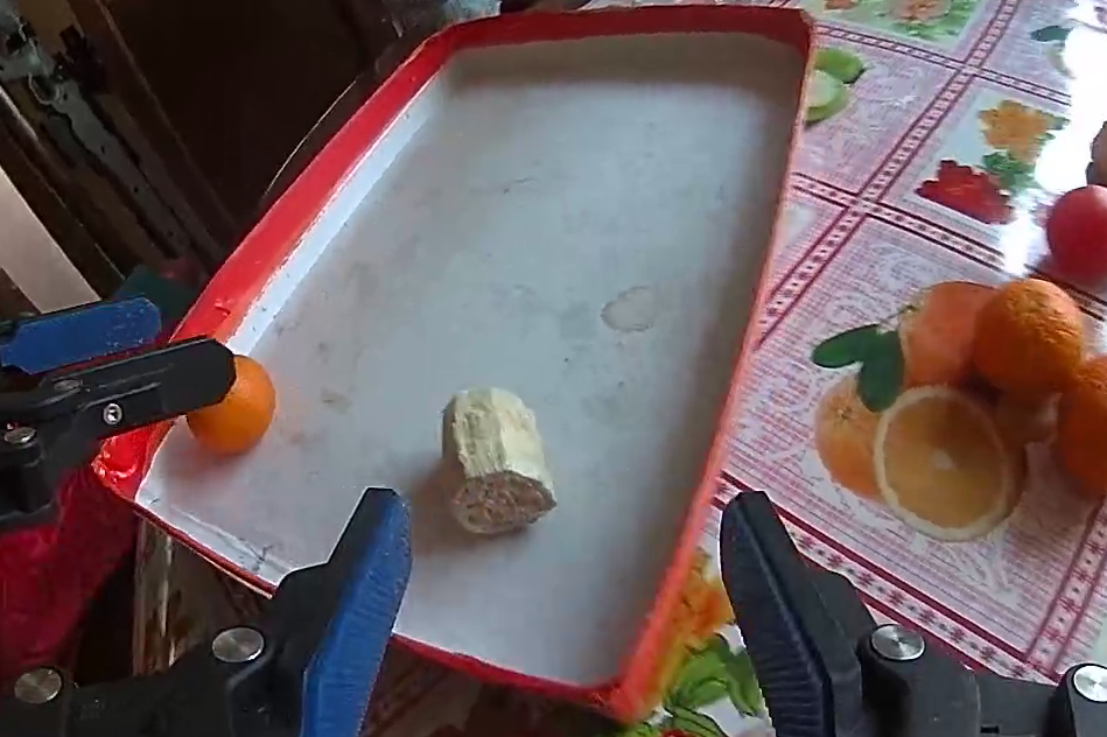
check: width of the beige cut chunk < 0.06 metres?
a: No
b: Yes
b
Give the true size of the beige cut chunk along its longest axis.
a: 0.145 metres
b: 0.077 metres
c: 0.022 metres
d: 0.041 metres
d
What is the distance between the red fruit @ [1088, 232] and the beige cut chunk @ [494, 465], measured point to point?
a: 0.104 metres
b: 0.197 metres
b
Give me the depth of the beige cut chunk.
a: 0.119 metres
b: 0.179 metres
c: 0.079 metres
b
